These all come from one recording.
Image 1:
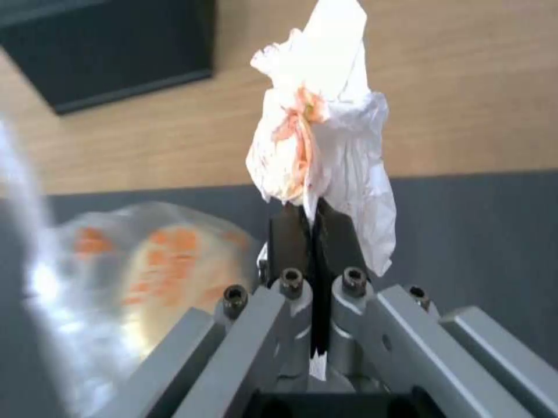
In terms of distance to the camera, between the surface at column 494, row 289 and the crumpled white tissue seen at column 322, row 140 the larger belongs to the surface at column 494, row 289.
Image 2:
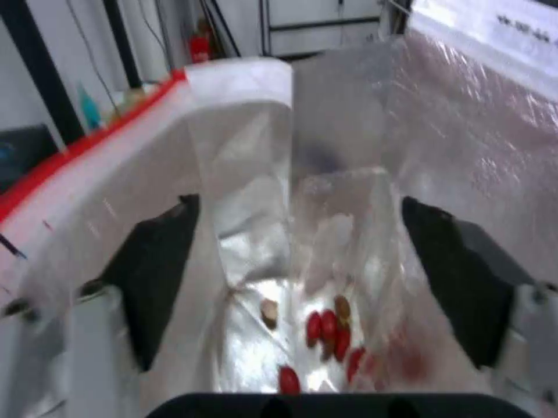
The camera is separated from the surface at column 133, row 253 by 3.4 inches.
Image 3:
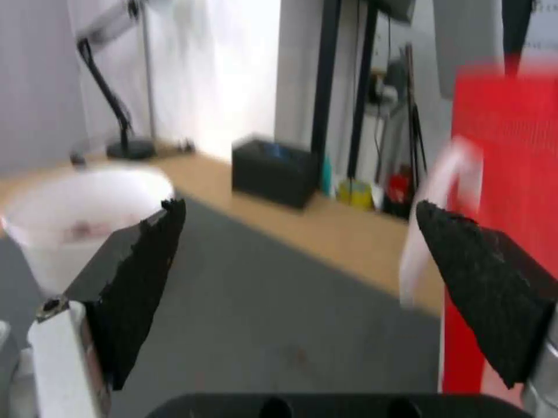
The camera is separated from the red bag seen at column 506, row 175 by 5.9 inches.
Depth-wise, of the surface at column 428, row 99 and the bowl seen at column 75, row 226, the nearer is the bowl seen at column 75, row 226.
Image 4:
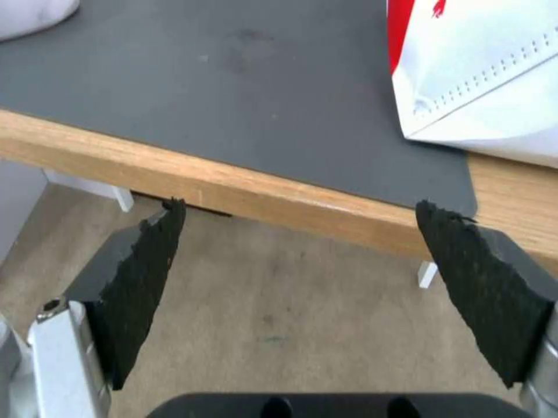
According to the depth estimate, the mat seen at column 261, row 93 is 11.1 inches from the camera.
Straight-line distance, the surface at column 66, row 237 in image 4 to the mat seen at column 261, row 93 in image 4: 48.3 inches.
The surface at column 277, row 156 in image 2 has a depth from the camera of 11.3 inches.
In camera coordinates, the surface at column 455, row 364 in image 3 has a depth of 7.4 inches.
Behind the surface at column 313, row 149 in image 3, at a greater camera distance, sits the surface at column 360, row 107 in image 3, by 17.6 inches.
